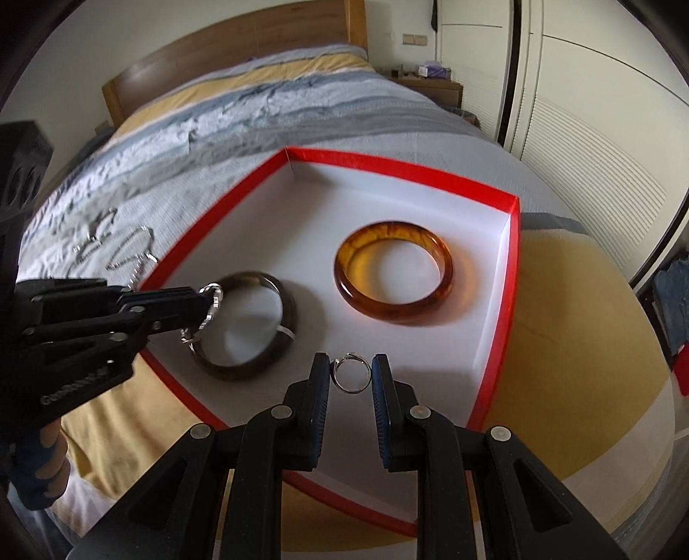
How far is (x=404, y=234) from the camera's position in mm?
182

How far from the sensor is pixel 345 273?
16.2 cm

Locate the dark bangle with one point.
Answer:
[284,297]

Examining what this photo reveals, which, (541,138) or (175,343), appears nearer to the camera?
(175,343)

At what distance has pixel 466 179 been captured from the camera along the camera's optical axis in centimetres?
16.4

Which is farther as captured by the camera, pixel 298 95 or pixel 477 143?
pixel 298 95

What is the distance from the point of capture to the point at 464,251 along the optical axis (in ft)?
0.576

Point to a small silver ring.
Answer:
(351, 379)

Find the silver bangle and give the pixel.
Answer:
[211,308]

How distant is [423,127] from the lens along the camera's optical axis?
32.2 centimetres

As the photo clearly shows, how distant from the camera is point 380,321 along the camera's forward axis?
6.06 inches

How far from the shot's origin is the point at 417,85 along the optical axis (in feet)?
3.654

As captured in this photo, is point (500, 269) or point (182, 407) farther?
point (500, 269)

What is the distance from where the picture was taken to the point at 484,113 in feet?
3.382

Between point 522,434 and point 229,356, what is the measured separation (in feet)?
0.568

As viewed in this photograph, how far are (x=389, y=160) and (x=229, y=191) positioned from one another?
12.8cm

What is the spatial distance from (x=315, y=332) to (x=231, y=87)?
133.4cm

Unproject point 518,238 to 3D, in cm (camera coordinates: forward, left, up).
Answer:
(13.3, -10.0, 3.3)

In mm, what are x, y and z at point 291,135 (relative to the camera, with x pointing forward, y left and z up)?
(328, 85, 227)

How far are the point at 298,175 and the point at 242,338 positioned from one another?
0.531 ft
